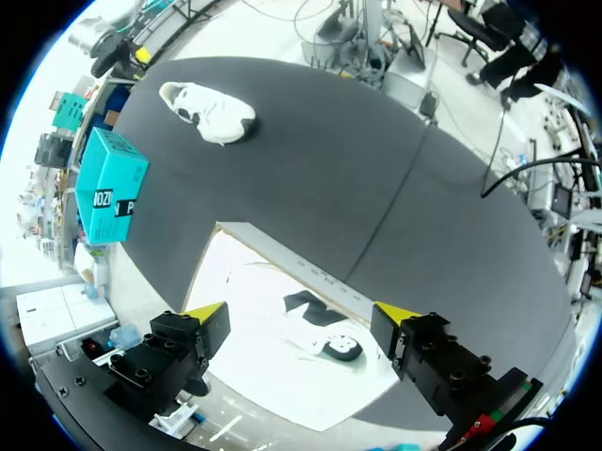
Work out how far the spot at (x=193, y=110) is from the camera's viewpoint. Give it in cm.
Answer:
31.2 cm.
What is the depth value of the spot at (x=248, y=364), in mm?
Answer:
274 mm.
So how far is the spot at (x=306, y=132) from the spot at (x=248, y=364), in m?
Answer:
0.432 m.
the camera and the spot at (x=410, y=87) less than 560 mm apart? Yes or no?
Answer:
No.
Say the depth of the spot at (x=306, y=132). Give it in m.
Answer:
0.347 m.
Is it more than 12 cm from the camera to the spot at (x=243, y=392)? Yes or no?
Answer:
Yes.
